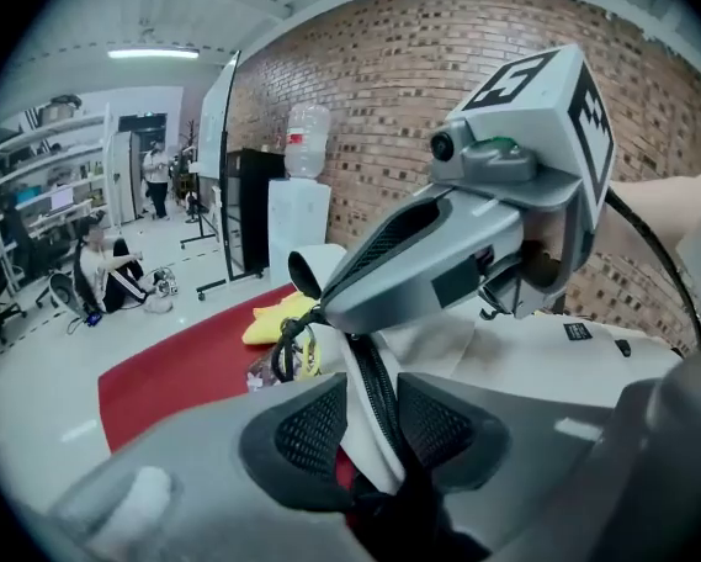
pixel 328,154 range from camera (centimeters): 117
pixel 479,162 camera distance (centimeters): 8
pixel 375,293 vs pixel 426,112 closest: pixel 375,293
